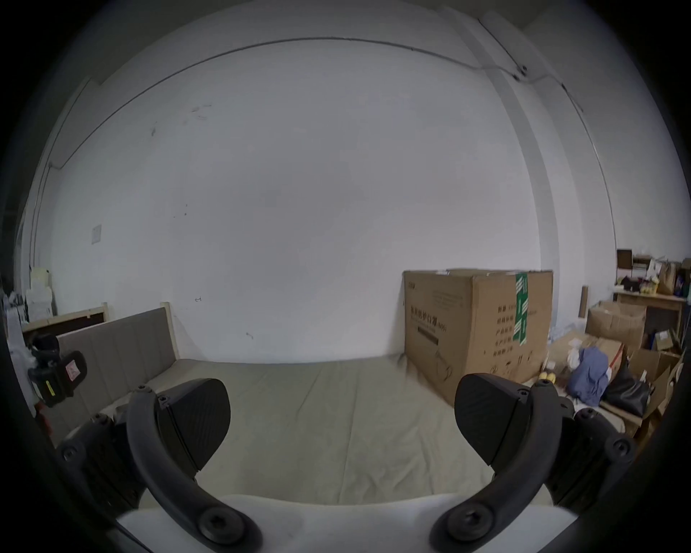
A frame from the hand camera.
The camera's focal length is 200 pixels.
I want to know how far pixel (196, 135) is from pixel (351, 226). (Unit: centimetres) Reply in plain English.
distance from pixel (196, 135) to pixel (351, 226) is roughly 133.4 cm
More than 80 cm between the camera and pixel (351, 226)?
Yes
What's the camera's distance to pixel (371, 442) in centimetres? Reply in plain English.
The image puts pixel (371, 442) at a depth of 49.6 cm.
